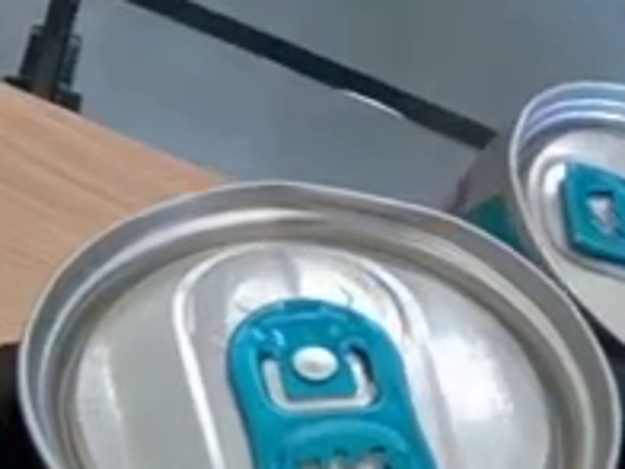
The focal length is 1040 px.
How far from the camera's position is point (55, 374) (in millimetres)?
89

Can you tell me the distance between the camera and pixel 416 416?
91 millimetres

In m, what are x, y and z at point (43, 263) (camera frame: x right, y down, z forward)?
(-0.068, 0.007, 0.256)

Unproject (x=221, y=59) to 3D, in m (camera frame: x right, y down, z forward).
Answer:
(-0.162, -0.307, 1.805)

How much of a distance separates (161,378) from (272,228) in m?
0.022

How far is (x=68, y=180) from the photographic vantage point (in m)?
0.275

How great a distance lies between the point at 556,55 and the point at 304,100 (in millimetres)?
709

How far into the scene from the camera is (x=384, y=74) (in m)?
1.976

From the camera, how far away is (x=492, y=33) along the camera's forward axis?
7.286 feet

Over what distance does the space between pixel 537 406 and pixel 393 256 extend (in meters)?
0.021

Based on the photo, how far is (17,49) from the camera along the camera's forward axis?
1607 millimetres

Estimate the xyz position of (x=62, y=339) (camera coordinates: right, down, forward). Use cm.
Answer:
(-2.3, 0.9, 9.2)

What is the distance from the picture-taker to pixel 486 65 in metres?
2.136

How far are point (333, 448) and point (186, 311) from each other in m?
0.020

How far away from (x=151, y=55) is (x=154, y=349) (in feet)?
5.554

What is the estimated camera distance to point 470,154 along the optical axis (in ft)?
6.257

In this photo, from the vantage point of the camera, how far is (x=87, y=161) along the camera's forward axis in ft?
0.925

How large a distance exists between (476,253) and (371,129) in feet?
5.779
